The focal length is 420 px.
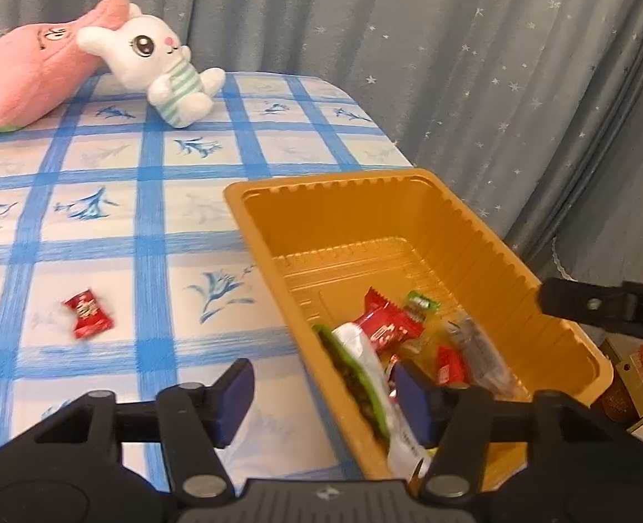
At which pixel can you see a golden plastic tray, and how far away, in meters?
(326,187), 0.348 meters

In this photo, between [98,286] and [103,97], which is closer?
[98,286]

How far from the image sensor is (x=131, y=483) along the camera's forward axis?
5.6cm

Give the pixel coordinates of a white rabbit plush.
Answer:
(159, 59)

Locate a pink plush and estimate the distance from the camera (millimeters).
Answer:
(37, 69), 365 millimeters

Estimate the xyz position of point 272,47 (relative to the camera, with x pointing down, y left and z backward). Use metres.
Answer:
(-0.398, 0.092, -0.697)

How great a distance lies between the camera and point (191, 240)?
349 millimetres

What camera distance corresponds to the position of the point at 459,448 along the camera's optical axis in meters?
0.071

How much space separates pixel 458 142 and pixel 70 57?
94.9cm

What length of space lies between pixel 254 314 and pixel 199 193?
0.500ft

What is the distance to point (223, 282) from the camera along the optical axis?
0.325 m

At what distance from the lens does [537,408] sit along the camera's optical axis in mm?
83

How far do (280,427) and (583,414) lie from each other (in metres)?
0.205

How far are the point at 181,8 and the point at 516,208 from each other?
100.6 cm

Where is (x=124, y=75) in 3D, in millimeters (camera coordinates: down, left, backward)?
(-208, 221, -395)

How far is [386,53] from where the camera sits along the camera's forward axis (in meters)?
0.767

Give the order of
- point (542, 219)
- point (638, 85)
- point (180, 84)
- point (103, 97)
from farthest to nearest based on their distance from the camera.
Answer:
point (542, 219), point (638, 85), point (103, 97), point (180, 84)

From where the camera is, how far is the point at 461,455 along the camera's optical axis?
2.67 inches

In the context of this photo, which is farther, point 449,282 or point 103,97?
point 103,97

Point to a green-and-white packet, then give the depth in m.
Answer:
(366, 386), 0.231 m

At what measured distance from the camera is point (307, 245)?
365 mm
